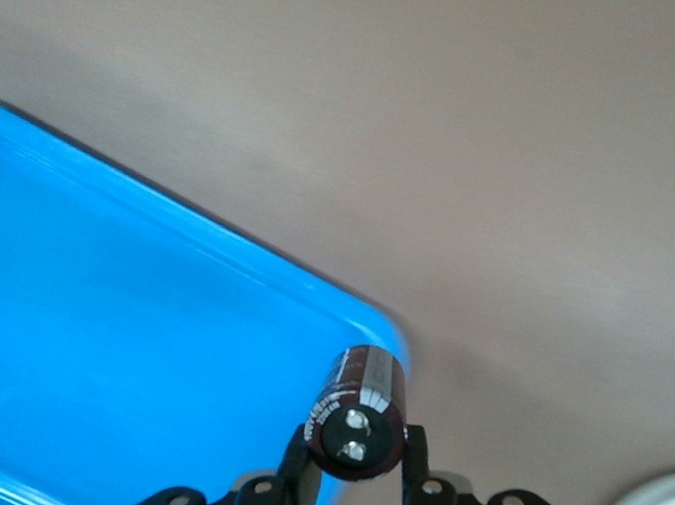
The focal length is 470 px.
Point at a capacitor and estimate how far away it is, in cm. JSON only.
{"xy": [356, 422], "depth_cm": 13.9}
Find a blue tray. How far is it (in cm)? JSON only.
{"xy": [169, 350], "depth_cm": 29.4}
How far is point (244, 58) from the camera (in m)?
0.270
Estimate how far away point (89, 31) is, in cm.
26.6
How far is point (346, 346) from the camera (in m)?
0.296
